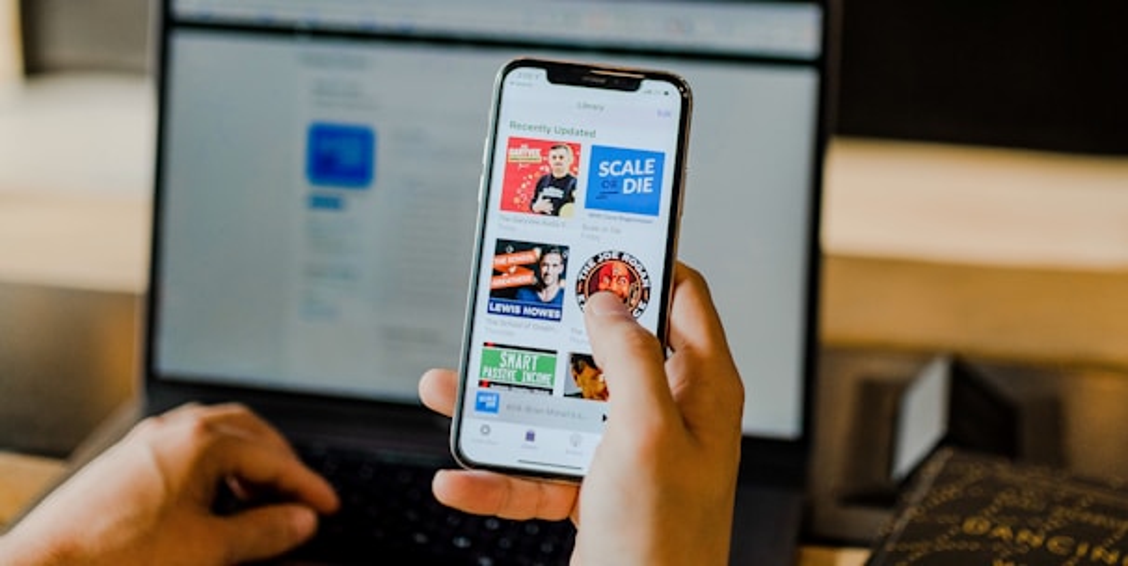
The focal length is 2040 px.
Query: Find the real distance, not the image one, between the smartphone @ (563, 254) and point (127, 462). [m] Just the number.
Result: 0.231
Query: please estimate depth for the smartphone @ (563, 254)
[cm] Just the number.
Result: 69.1
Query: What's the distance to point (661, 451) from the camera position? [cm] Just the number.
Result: 62.4
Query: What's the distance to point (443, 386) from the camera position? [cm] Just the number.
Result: 71.7
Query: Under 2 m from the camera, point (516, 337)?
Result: Yes
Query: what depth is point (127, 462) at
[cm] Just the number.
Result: 81.8
